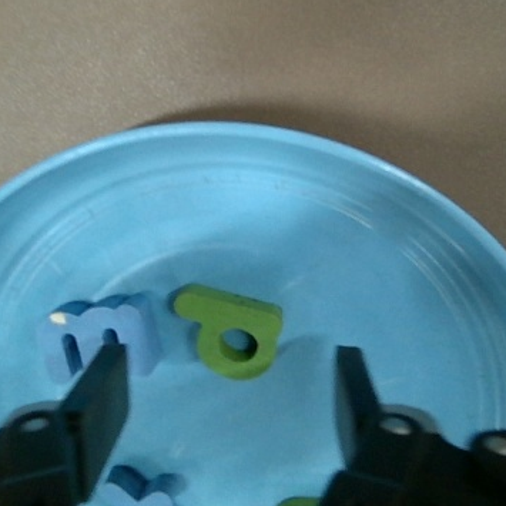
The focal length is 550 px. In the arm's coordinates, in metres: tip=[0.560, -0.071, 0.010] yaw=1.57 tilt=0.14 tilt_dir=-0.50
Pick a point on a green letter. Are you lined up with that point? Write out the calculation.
Green letter: pixel (228, 329)
Where the gripper would land: (230, 385)
Error right in the picture ≈ -0.001 m
Error up in the picture ≈ 0.017 m
Picture right, in the arm's axes = (cos(yaw), sin(yaw)) = (cos(1.57), sin(1.57)) = (0.001, 1.000)
Picture up, in the arm's axes = (-sin(yaw), cos(yaw)) = (-1.000, 0.001)
Move = error right × picture right + error up × picture up = -0.001 × (0.001, 1.000) + 0.017 × (-1.000, 0.001) = (-0.017, -0.001) m
New position = tip + move = (0.560, -0.071) + (-0.017, -0.001) = (0.543, -0.072) m
Length of the move = √((-0.017)² + (-0.001)²) = 0.017 m
Lined up (within 0.02 m)? 0.017 < 0.02, so yes
